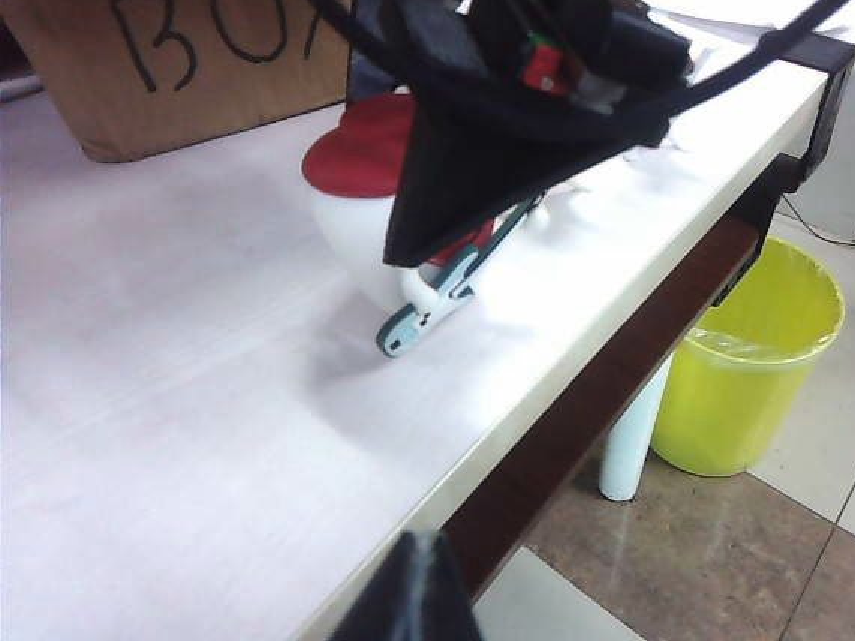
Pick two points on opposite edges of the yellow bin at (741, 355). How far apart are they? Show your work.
Actual span ≈ 34.2 cm
Edge pixels: (678, 468), (810, 256)
Apparent span = √((810 - 678)² + (468 - 256)²) = 250 px
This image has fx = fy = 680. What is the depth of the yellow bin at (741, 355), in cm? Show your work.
Depth = focal length × actual span / apparent span = 680 × 34.2 / 250 = 93.0 cm
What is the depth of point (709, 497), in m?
0.94
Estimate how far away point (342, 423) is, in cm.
22.1
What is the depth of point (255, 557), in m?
0.19
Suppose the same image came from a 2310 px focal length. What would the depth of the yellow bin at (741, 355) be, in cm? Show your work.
Depth = focal length × actual span / apparent span = 2310 × 34.2 / 250 = 316.0 cm
